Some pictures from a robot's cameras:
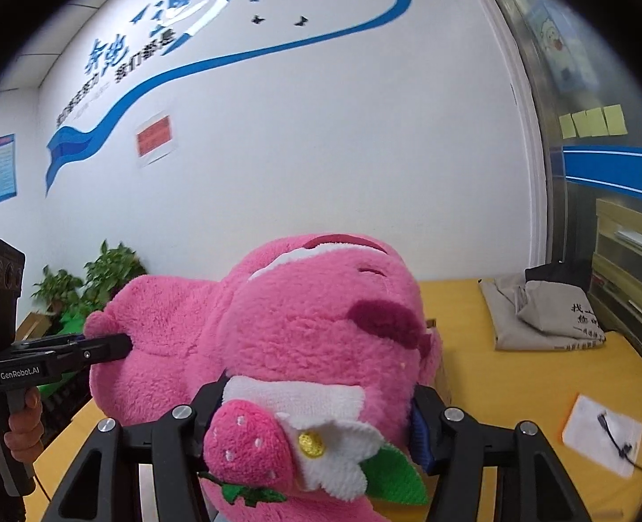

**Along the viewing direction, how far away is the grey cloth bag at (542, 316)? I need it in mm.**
450

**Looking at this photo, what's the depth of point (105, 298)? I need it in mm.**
912

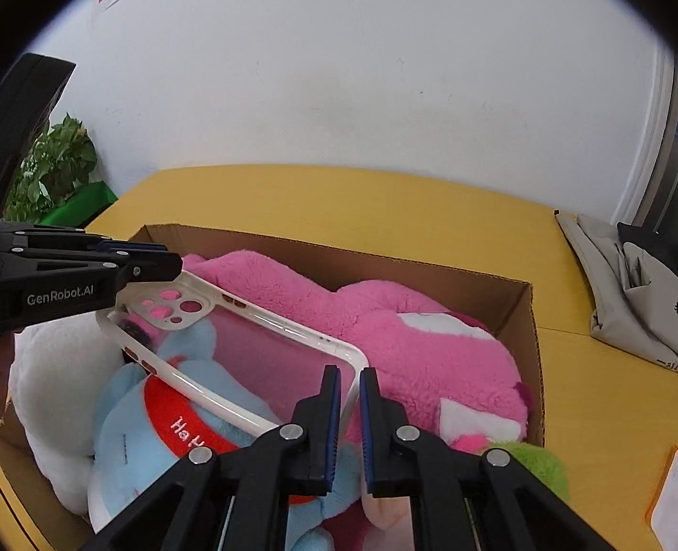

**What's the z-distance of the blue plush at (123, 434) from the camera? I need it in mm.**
85

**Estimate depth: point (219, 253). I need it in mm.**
308

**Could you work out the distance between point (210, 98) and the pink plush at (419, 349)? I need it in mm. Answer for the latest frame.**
735

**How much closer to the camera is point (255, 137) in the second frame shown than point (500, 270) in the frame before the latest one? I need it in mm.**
155

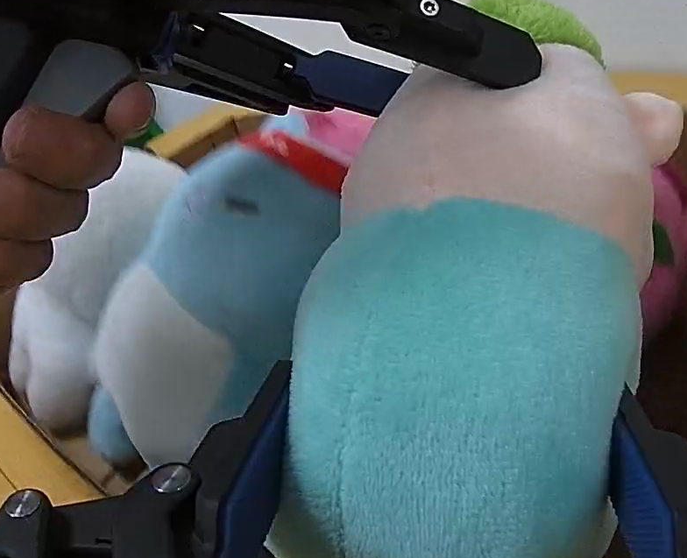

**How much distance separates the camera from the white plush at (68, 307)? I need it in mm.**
308

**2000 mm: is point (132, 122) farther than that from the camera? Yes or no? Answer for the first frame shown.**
No.

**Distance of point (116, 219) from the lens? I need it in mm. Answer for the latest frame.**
305

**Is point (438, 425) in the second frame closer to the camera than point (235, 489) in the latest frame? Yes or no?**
No.

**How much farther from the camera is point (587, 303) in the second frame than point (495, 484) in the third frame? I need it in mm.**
230

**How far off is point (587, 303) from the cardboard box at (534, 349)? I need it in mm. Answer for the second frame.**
262

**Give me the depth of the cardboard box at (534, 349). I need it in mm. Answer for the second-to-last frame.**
177

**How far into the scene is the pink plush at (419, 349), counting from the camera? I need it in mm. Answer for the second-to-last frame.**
149

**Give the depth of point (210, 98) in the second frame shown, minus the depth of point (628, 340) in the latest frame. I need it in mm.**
476

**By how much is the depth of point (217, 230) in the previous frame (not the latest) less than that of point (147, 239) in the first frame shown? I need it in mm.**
812

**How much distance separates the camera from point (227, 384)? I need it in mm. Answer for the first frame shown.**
87

